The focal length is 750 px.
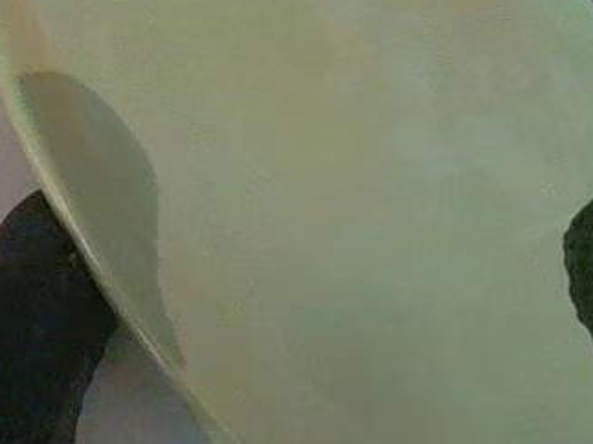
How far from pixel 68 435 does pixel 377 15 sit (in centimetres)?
13.6

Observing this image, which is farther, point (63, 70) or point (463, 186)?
point (463, 186)

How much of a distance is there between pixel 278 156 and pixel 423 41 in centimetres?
7.8

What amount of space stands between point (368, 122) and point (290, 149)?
0.097 feet

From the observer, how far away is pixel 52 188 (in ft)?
0.284

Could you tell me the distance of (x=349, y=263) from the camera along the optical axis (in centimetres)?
13.5

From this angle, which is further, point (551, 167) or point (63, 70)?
point (551, 167)

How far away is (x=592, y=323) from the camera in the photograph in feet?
0.321

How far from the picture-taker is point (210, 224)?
0.113 m

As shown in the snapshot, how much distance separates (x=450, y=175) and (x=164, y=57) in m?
0.080

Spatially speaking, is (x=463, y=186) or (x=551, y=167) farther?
(x=551, y=167)

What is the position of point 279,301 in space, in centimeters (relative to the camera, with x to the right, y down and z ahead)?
(-0.3, 1.3, 11.8)

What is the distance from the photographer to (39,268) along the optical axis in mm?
78

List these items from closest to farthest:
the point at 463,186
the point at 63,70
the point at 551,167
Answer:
the point at 63,70
the point at 463,186
the point at 551,167

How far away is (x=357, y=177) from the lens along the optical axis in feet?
0.486

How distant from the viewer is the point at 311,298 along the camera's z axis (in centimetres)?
12.4

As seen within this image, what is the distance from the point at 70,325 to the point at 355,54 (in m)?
0.109

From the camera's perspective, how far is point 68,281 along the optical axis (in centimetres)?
8.0

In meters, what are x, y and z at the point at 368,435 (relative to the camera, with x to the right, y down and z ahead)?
(0.011, 0.033, 0.118)

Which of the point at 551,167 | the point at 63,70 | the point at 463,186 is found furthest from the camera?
the point at 551,167

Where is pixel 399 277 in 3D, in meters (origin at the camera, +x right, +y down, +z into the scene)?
(0.019, 0.011, 0.143)

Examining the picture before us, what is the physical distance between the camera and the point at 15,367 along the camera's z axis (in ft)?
0.230

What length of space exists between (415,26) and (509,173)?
46 mm
